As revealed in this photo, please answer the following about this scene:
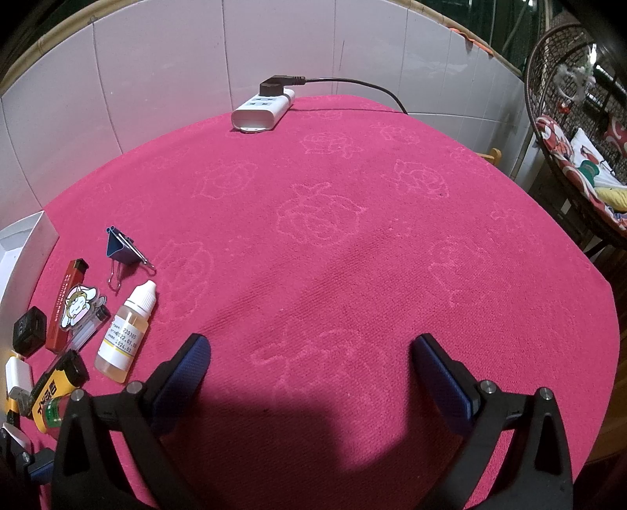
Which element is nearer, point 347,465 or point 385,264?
point 347,465

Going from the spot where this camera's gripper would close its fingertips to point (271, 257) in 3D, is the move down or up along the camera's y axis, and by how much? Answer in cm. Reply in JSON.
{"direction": "up", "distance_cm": 4.1}

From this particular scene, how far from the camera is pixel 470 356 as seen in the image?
4.06 inches

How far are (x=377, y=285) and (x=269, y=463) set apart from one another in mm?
107

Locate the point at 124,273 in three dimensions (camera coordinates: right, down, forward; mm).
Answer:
(-131, 6, 134)

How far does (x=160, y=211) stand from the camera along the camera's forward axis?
0.564 ft

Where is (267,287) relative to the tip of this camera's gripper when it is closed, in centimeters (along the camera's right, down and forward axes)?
(-2.5, -2.4, 0.1)

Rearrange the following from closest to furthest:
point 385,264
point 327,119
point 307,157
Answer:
1. point 385,264
2. point 307,157
3. point 327,119

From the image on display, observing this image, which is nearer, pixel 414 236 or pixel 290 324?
pixel 290 324

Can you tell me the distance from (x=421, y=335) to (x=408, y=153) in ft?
0.651

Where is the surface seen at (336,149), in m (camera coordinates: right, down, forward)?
(0.026, -0.115, 0.222)

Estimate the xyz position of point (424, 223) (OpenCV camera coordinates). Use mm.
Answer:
(83, -29, 160)

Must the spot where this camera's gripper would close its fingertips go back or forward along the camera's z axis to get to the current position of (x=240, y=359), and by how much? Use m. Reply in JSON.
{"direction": "back", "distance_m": 0.023}

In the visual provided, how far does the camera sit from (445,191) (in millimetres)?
184

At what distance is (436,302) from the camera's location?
4.85 inches

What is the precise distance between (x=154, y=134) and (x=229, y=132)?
14.2cm

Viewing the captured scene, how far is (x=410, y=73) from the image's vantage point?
40.0 centimetres

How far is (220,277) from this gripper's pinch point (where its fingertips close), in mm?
61

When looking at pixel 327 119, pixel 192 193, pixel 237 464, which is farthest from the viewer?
pixel 327 119

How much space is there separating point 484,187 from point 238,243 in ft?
0.782

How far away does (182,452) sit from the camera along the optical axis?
0.245ft

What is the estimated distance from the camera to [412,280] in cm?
13.2

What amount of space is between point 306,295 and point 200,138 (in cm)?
25.7

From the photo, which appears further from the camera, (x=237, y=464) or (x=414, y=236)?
(x=414, y=236)

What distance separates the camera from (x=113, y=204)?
0.599 feet

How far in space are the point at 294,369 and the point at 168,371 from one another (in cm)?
5.6

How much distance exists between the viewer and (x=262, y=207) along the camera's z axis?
16.9 centimetres
